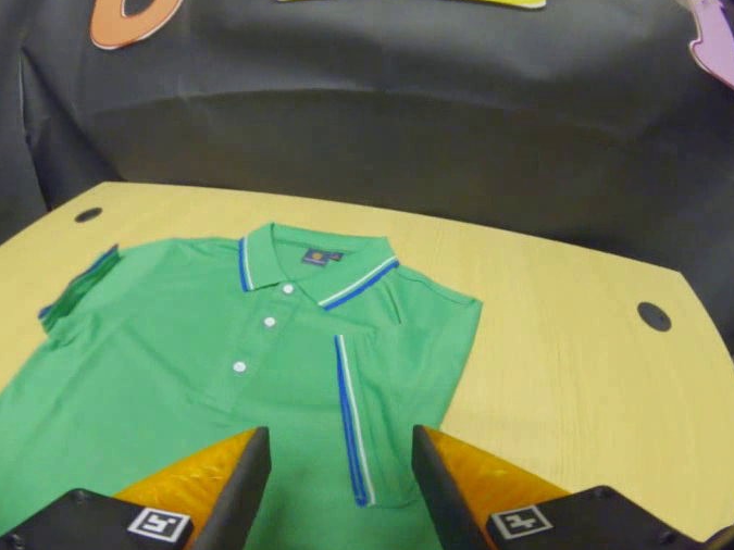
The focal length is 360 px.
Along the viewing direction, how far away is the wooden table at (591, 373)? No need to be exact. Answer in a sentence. The wooden table at (591, 373) appears at a camera distance of 256 millimeters.
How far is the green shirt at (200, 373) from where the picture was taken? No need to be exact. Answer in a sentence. By my estimate, the green shirt at (200, 373) is 236 millimeters from the camera.
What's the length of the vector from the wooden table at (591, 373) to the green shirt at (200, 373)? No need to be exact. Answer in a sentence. A straight line from the wooden table at (591, 373) to the green shirt at (200, 373) would be 332 millimeters long.
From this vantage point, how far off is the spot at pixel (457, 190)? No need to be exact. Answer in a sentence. In camera coordinates, the spot at pixel (457, 190) has a depth of 468 millimeters.
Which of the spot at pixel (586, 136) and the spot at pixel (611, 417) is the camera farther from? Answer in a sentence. Checking the spot at pixel (586, 136) against the spot at pixel (611, 417), the farther from the camera turns out to be the spot at pixel (586, 136).
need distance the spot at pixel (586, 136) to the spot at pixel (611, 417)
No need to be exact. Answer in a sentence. Going straight from the spot at pixel (586, 136) to the spot at pixel (611, 417) covers 371 millimeters.
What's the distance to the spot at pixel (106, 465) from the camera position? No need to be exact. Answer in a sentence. In this image, the depth of the spot at pixel (106, 465) is roughly 150 millimeters.
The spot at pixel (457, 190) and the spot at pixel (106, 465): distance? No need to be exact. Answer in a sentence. From the spot at pixel (457, 190) to the spot at pixel (106, 465) it is 519 millimeters.
